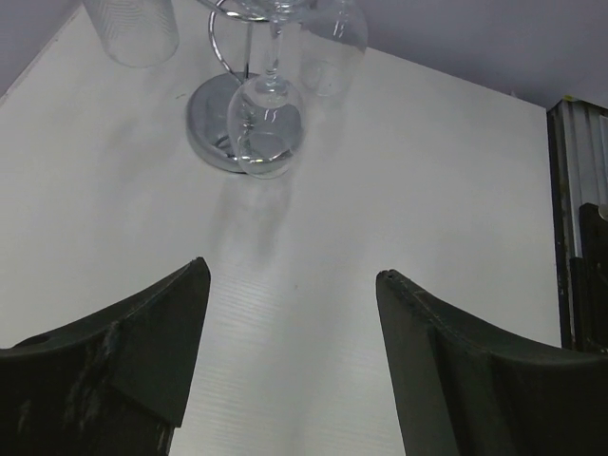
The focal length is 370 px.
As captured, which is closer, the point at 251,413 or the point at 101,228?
the point at 251,413

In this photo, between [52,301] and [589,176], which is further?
[589,176]

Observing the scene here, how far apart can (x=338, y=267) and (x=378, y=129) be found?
8.41 inches

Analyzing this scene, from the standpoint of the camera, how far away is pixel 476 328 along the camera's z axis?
0.290 feet

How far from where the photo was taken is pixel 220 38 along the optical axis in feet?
1.729

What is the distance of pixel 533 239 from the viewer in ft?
1.594

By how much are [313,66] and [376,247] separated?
248mm

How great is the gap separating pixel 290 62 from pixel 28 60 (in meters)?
0.329

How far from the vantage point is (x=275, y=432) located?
1.117 ft

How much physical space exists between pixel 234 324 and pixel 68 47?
16.34 inches

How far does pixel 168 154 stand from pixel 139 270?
143 mm

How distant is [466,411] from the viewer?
7.6cm

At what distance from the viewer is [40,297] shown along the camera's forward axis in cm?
34.9

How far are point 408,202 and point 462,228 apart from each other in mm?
76

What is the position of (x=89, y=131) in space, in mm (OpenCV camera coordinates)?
(-252, -118, 429)

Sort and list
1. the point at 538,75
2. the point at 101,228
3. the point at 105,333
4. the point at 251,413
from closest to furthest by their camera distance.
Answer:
1. the point at 105,333
2. the point at 251,413
3. the point at 101,228
4. the point at 538,75

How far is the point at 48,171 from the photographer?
0.400 metres

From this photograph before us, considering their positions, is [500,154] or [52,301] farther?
[500,154]

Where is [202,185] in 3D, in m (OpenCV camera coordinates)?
(-0.119, -0.054, 0.428)

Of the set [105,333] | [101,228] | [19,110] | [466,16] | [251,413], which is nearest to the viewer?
[105,333]

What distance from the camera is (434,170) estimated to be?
0.502 m

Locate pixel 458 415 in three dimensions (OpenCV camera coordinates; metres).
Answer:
(0.033, 0.040, 0.080)

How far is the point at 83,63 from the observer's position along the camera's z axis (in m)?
0.465
